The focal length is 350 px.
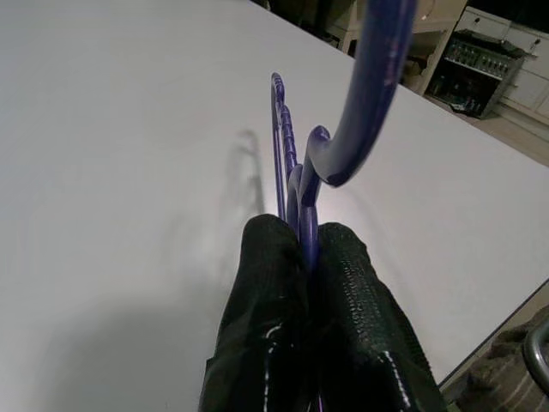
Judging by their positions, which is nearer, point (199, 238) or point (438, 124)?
point (199, 238)

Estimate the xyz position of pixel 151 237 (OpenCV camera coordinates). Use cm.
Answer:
(-7.5, 2.0, 21.7)

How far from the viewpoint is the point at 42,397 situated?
5.74 inches

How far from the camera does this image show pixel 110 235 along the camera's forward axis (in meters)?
0.21

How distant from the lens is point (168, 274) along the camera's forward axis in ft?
0.65

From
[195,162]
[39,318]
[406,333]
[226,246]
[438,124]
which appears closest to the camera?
[406,333]

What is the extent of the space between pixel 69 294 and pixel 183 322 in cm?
6.1

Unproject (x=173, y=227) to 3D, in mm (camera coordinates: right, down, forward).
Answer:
(-64, 15, 226)

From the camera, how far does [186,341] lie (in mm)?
172

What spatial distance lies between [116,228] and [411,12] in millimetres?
210

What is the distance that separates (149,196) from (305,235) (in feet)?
0.61

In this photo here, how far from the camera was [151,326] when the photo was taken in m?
0.17

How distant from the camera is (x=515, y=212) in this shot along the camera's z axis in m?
0.29

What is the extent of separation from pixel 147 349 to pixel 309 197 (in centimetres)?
12.7

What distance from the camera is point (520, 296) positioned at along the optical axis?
0.747 ft

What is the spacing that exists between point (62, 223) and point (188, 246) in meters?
0.08

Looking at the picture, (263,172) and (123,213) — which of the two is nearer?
(123,213)

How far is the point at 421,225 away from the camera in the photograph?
26.3cm

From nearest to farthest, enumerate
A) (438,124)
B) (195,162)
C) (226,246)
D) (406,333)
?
1. (406,333)
2. (226,246)
3. (195,162)
4. (438,124)

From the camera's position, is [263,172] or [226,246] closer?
[226,246]

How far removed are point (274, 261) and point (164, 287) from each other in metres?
0.14

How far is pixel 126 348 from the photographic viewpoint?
0.16 metres

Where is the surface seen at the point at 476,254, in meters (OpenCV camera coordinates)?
(0.148, 0.035, 0.250)
